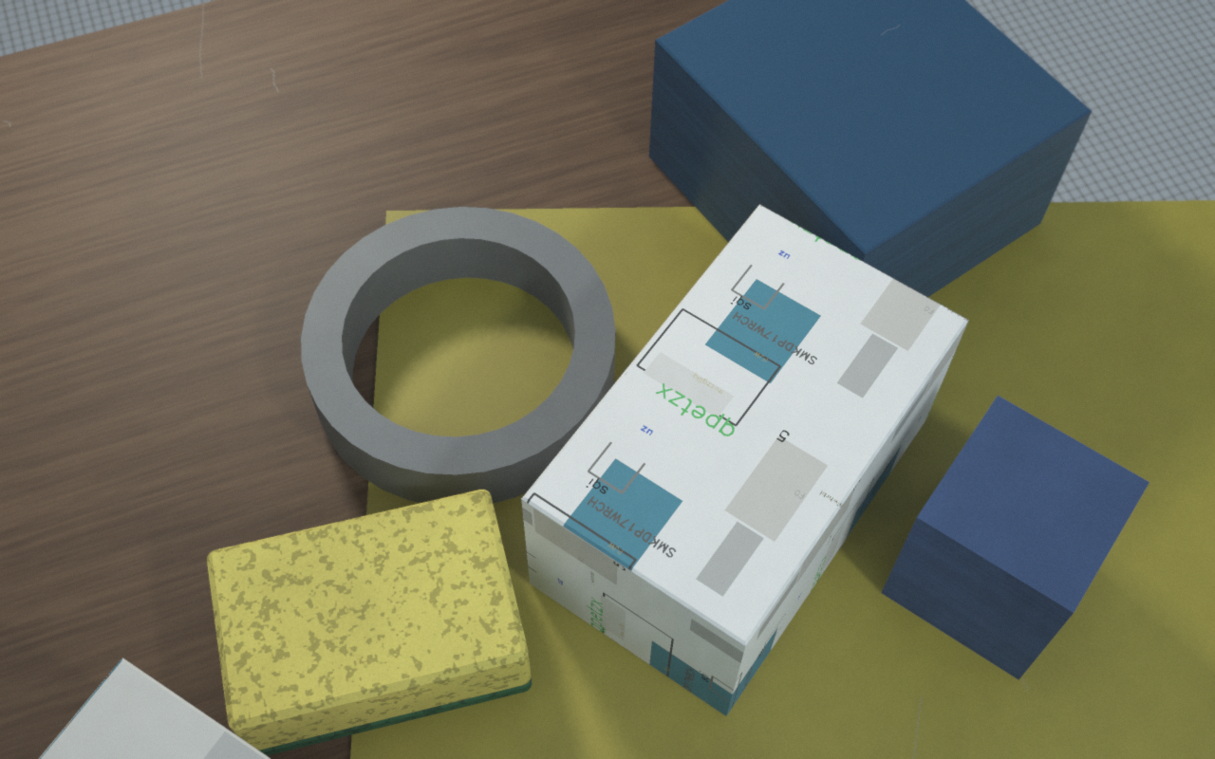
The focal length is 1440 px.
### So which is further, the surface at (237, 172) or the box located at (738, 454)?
The surface at (237, 172)

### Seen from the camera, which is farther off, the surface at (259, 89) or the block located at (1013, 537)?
The surface at (259, 89)

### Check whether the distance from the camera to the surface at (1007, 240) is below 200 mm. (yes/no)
No

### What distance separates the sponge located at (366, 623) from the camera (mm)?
412 mm

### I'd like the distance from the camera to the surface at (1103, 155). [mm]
1471 mm

